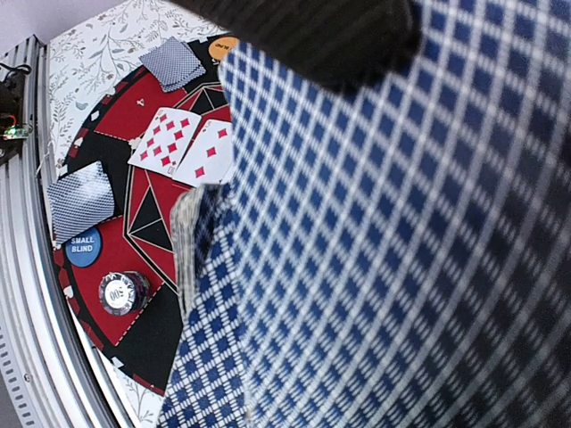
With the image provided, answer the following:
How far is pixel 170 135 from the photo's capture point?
12.74 inches

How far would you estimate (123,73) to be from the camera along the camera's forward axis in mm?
360

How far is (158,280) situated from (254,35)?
28.7 cm

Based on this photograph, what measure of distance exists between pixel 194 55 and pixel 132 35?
0.481 ft

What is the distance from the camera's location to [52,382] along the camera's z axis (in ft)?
0.759

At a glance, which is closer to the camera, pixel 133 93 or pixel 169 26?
pixel 133 93

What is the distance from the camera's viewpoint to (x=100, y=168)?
0.298 metres

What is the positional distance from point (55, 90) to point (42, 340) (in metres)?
0.358

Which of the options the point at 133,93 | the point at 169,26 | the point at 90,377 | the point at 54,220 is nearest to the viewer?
the point at 90,377

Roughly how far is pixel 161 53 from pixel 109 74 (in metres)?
0.085

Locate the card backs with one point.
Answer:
(375,250)

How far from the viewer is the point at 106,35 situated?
0.390 m

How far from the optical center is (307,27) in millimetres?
31

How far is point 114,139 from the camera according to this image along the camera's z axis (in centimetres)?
32.4

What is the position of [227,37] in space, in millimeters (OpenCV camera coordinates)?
(-84, -249, 380)

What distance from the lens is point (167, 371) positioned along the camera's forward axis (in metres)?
0.250

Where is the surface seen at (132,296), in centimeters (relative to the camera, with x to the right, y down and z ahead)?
(-13.8, 7.5, 24.0)

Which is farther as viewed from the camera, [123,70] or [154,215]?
[123,70]
